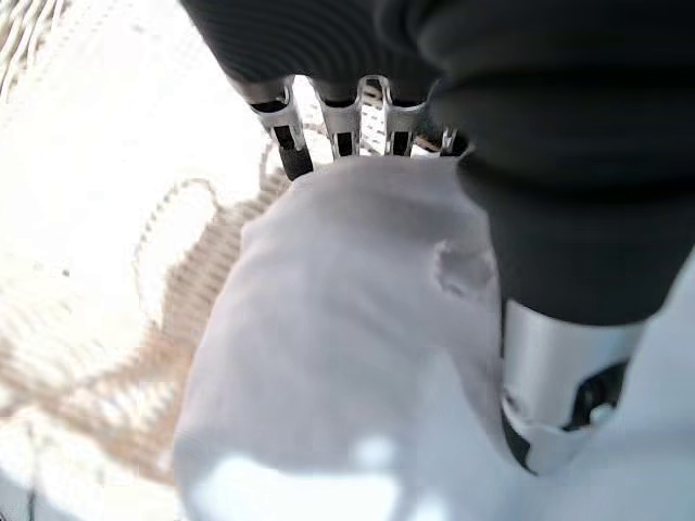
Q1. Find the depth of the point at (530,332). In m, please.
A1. 0.068 meters.

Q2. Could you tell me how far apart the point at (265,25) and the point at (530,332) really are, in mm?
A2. 80 millimeters.

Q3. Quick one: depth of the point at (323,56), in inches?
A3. 2.9 inches.

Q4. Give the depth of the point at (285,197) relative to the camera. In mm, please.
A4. 140 millimeters.

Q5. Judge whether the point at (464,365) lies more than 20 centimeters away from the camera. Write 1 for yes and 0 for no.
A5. 0

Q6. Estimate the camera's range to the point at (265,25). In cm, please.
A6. 6.8 centimeters.

